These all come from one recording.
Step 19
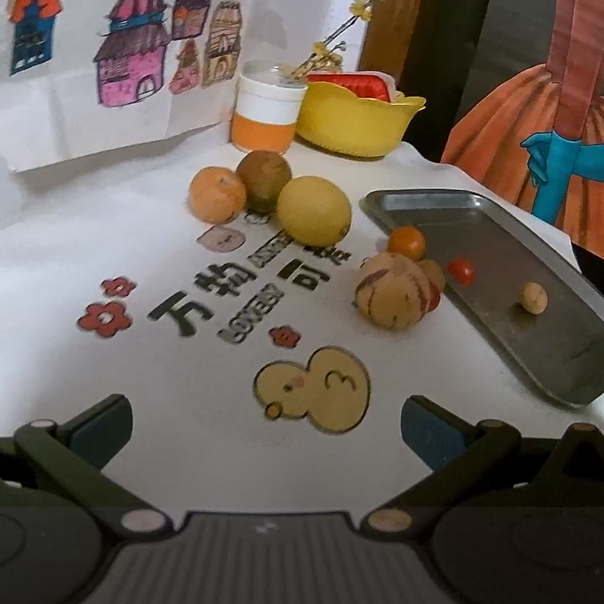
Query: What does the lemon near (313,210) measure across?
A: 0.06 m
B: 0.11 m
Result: A
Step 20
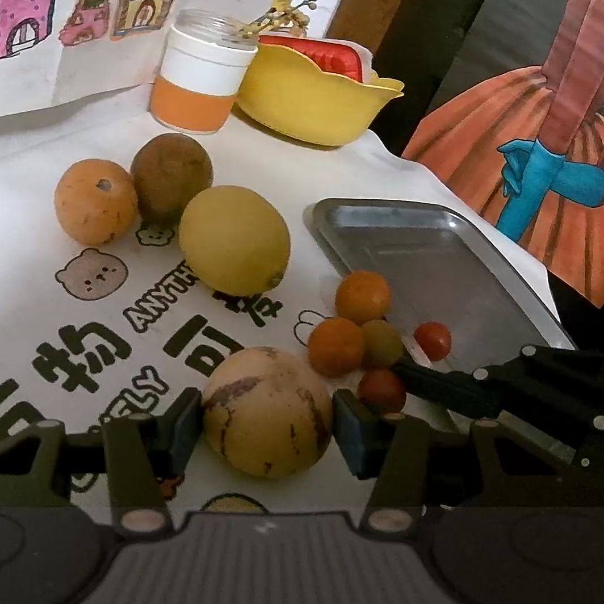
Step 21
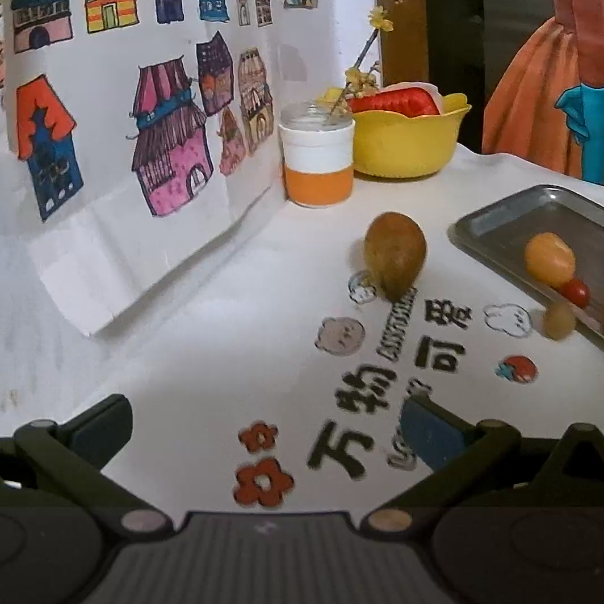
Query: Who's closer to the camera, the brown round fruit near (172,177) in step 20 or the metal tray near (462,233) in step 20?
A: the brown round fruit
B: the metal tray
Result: A
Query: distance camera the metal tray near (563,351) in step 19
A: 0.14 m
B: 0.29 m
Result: B
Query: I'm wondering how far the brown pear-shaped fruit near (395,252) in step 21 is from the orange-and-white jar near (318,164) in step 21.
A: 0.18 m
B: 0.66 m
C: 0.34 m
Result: A
